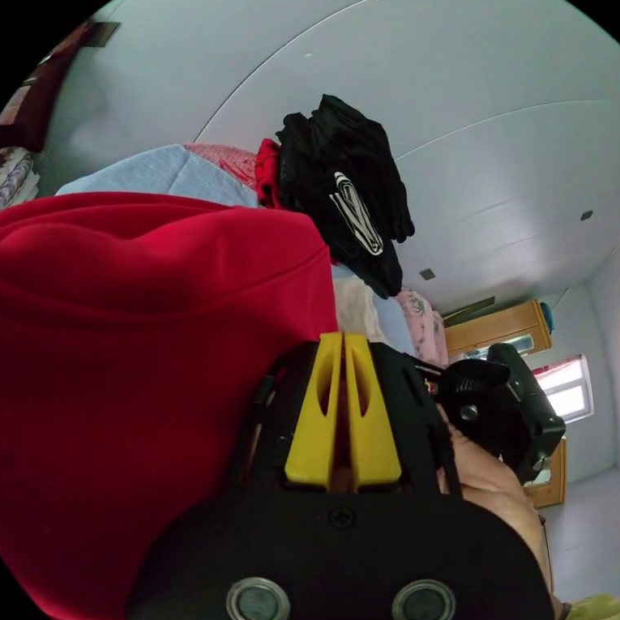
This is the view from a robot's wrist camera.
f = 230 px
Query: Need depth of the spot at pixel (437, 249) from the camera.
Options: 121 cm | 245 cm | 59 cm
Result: 121 cm
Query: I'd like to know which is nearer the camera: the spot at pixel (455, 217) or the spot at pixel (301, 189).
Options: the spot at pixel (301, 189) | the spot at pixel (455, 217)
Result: the spot at pixel (301, 189)
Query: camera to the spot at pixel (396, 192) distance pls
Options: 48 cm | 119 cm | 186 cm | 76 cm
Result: 48 cm
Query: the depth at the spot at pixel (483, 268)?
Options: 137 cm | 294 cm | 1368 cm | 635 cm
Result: 137 cm
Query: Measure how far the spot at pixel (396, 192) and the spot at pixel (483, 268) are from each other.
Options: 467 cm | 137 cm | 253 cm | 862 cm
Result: 137 cm
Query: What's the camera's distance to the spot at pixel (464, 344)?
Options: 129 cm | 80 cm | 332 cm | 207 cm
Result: 207 cm
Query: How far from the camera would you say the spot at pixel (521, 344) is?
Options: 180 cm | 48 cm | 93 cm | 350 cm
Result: 180 cm
